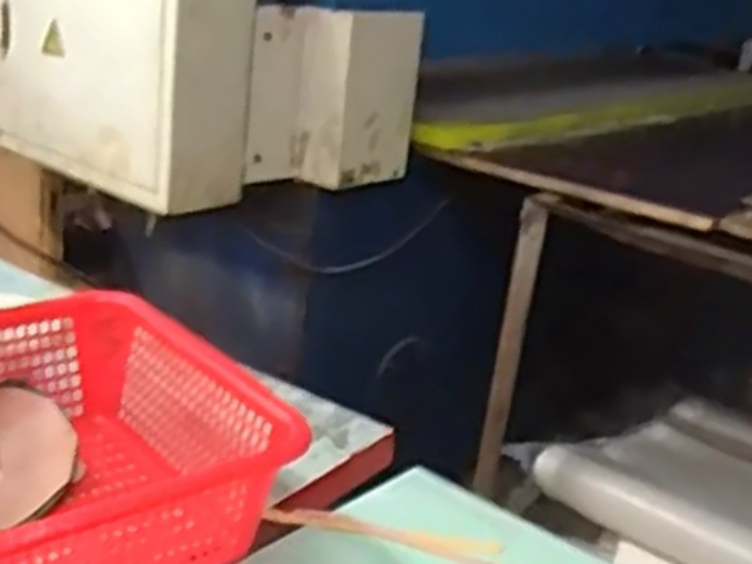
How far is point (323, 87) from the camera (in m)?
1.378
